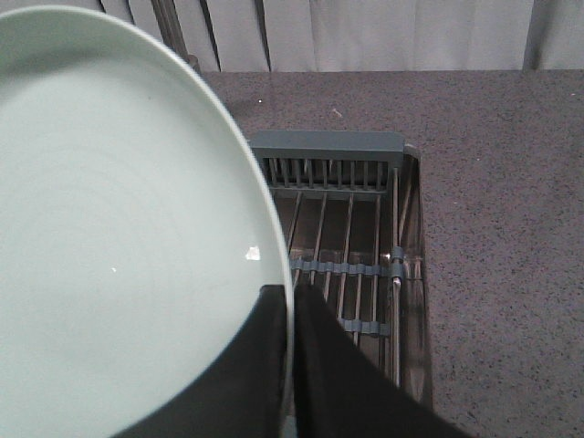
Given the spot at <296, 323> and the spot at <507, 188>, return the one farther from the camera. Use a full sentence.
Of the spot at <296, 323> and the spot at <507, 188>, the more remote from the camera is the spot at <507, 188>.
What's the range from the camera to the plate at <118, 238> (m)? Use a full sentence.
The distance from the camera to the plate at <118, 238> is 0.152 m.
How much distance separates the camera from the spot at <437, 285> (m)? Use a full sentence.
The camera is separated from the spot at <437, 285> by 0.385 m.
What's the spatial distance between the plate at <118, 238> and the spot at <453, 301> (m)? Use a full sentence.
From the plate at <118, 238> to the spot at <453, 301> it is 0.299 m.
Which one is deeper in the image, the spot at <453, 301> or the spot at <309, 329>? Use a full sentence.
Depth comparison of the spot at <309, 329> and the spot at <453, 301>: the farther is the spot at <453, 301>.
